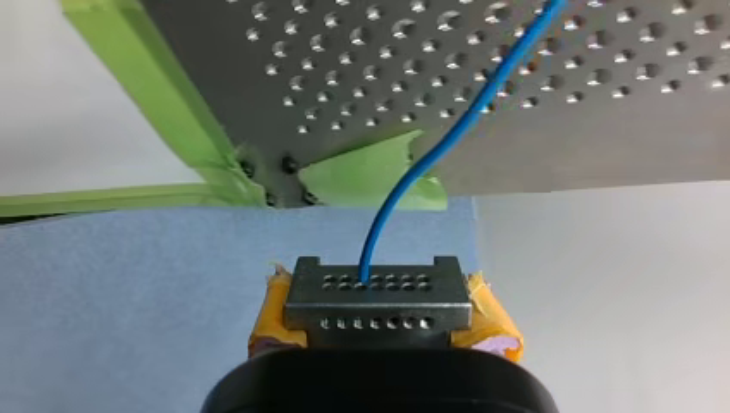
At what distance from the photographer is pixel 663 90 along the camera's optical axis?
0.238 metres

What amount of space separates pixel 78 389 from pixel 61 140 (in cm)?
32.6

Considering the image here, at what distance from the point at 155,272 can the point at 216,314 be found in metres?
0.070

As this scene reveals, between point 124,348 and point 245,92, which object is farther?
point 124,348

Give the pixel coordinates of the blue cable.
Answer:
[405,184]

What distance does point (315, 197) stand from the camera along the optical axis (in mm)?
332

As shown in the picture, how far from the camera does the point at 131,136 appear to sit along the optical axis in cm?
32.8

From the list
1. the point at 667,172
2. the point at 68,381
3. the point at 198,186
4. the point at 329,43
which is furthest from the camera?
the point at 68,381

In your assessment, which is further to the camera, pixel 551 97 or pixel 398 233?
pixel 398 233

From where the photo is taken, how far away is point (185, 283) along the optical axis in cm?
45.6

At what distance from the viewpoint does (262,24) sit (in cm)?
24.4

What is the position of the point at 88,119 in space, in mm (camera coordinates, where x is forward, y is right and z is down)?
(321, -172, -63)

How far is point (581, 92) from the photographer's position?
24.6 centimetres

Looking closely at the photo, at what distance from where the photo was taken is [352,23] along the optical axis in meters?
0.235

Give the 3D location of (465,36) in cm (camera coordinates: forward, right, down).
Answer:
(23.2, 4.4, -8.2)

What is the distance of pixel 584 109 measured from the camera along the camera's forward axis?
254 mm

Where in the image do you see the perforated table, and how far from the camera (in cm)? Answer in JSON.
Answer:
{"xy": [603, 110], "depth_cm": 25.3}

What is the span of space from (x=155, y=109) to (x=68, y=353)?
1.116 feet

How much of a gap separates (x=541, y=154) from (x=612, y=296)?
0.216m
